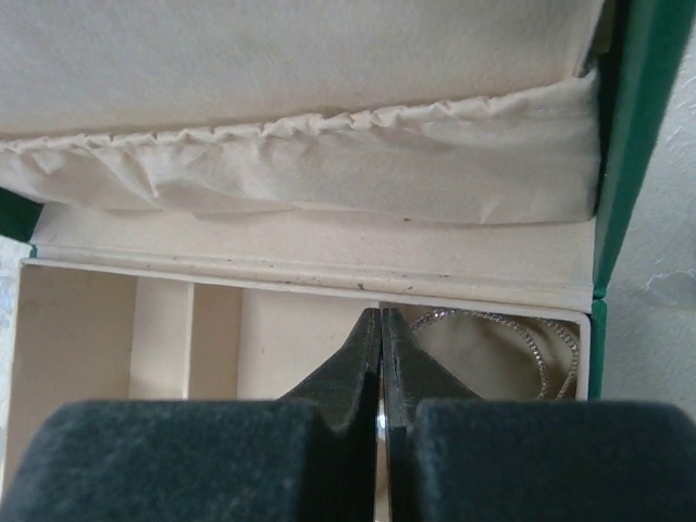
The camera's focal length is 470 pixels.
* **depth at the open green box at (634, 143):** 5.5 cm
* **closer one (the spot at pixel (127, 209), the spot at pixel (616, 62)):** the spot at pixel (616, 62)
* **camera depth of the spot at pixel (196, 289):** 20.3 cm
* **depth reading for the spot at pixel (524, 138):** 8.5 cm
* **range to the spot at pixel (22, 297):** 20.8 cm
* **distance from the open green box at (634, 143) to the spot at pixel (127, 209):** 17.0 cm
